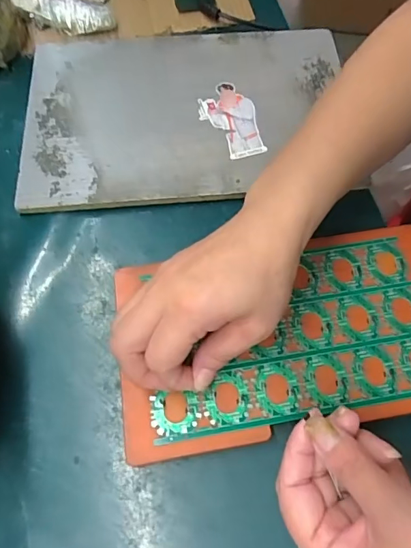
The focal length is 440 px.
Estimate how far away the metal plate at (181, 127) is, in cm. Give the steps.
Opposite edges: (28, 90), (339, 70)
Actual span ≈ 29.1 cm
Span in the image = √((339 − 28)² + (90 − 70)²) = 312 px
Depth = focal length × actual span ÷ span in the image = 440 × 29.1 ÷ 312 = 41.0 cm
